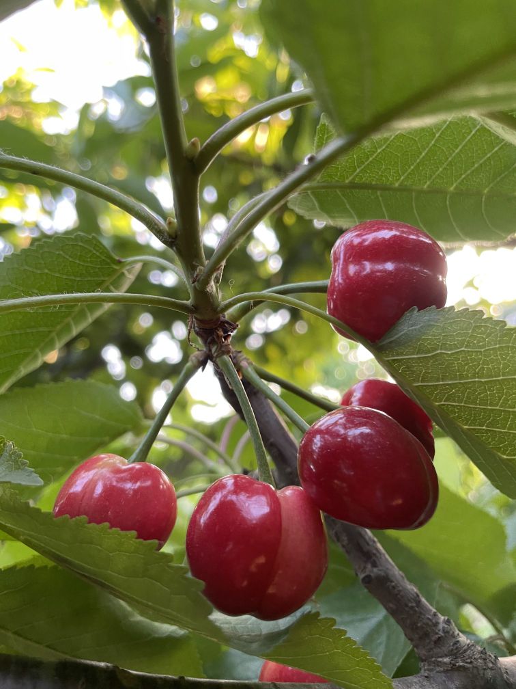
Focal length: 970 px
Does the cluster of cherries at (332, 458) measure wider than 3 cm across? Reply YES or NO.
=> YES
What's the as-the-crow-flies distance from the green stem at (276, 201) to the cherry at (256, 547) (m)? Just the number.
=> 0.06
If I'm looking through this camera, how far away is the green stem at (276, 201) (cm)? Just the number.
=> 16
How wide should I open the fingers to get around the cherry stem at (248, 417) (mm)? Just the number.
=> 2
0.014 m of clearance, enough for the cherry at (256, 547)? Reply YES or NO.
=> NO
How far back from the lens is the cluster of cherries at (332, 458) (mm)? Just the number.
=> 165
